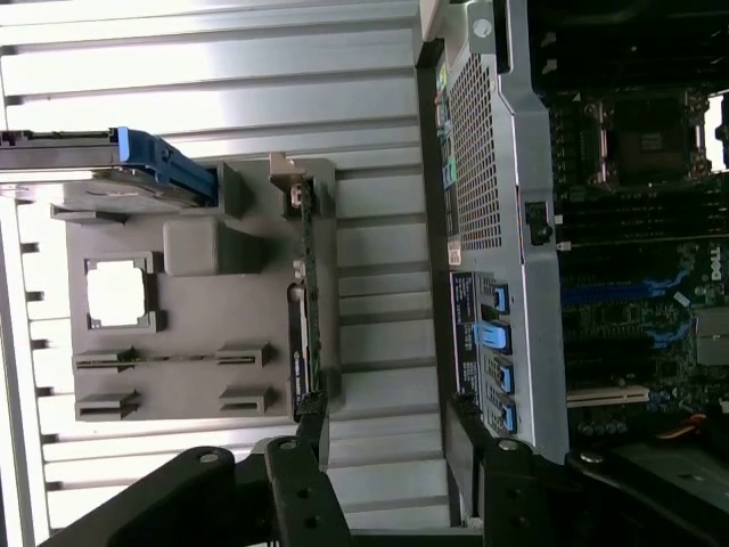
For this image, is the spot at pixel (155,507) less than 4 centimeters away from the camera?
Nope
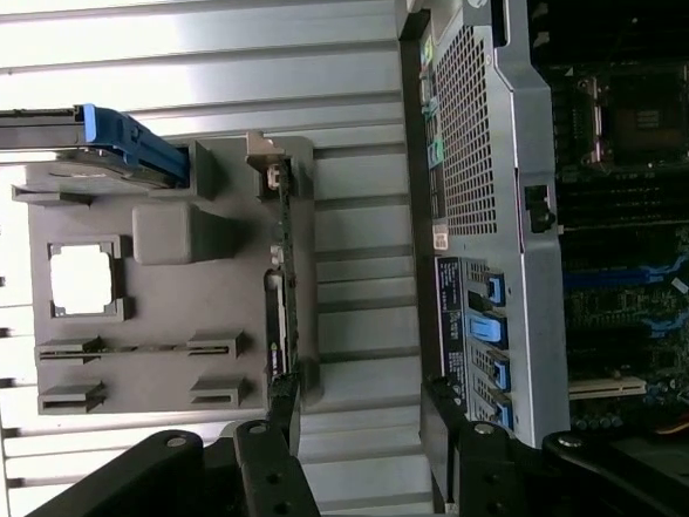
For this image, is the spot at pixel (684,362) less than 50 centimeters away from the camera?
Yep
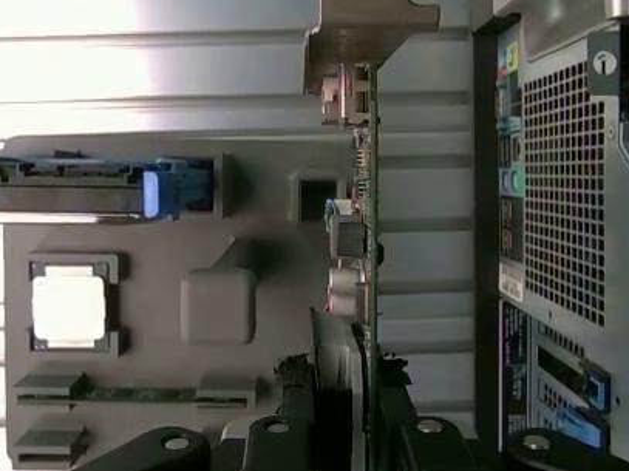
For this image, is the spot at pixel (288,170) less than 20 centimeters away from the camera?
Nope
